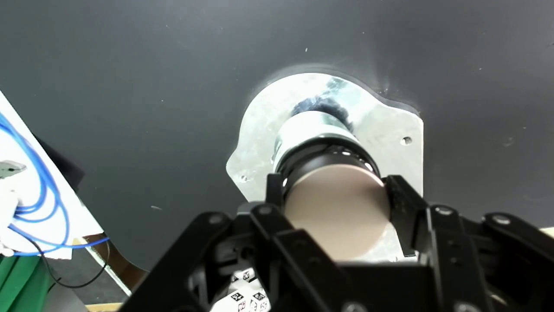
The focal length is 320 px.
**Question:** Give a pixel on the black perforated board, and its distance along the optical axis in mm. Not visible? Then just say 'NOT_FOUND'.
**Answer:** NOT_FOUND

**Question:** Locate the silver plate and estimate the distance from the camera (mm). Not visible? Then just say 'NOT_FOUND'.
**Answer:** (x=259, y=134), 294 mm

